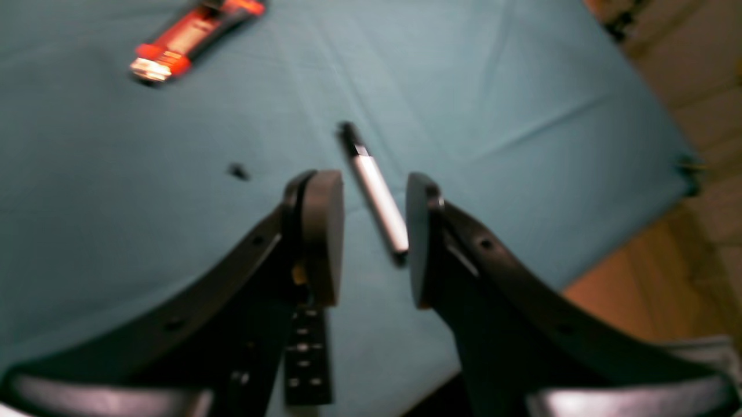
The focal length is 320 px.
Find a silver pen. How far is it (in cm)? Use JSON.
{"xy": [377, 202], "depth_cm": 31.9}
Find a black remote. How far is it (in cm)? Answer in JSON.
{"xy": [304, 359], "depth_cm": 23.5}
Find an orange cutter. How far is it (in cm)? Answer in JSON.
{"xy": [191, 36], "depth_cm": 31.0}
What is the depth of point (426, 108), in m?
0.403
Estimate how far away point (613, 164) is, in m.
0.506
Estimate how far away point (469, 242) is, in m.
0.079
